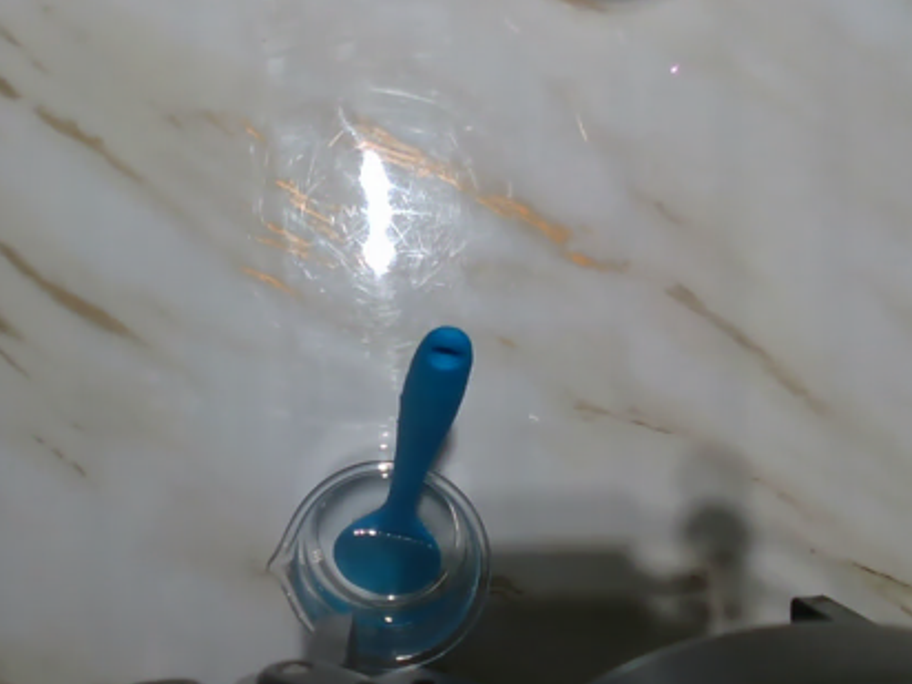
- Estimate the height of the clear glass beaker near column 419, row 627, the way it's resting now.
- I'd say 2.2 cm.
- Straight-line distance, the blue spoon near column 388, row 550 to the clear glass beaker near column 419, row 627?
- I'd say 3.6 cm.
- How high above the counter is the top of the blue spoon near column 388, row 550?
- Its top is 17.0 cm up.
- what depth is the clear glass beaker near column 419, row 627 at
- 40.6 cm, roughly.
